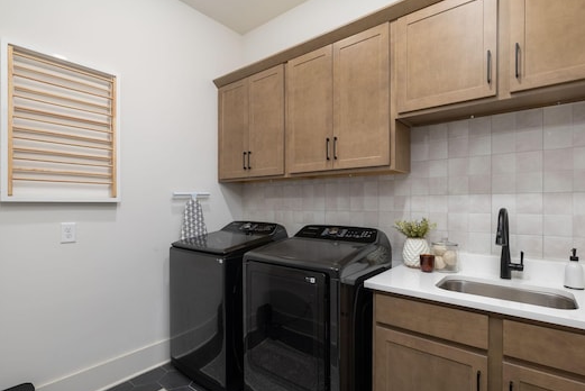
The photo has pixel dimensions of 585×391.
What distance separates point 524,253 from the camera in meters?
1.69

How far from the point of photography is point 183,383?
6.95ft

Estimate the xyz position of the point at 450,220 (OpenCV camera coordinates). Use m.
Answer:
(0.96, 0.16, 1.93)

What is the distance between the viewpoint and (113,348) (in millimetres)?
2093

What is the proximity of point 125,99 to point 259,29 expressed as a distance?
1.45 m

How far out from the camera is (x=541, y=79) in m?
1.40

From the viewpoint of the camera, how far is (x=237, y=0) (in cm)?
260

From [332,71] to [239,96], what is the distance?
0.90 metres

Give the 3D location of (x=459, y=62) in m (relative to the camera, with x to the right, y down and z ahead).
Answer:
(0.82, -0.65, 1.60)

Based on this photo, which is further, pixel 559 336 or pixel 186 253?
pixel 186 253

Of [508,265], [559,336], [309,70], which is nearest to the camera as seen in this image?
[559,336]

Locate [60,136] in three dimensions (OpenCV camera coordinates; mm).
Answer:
(-1405, -352, 1892)

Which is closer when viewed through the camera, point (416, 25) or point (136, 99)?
point (416, 25)

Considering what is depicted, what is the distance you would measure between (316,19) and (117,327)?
2.75 m

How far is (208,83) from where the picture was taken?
9.08 ft

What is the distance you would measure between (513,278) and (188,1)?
298cm

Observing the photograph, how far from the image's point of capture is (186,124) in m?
2.58

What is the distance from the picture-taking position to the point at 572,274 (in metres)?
1.48

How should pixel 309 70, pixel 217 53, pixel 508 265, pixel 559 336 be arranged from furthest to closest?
pixel 217 53 → pixel 309 70 → pixel 508 265 → pixel 559 336

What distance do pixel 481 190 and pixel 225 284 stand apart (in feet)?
5.34

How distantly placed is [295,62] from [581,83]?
1542 millimetres

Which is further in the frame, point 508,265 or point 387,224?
point 387,224

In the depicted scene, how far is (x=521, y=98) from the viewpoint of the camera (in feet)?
4.93
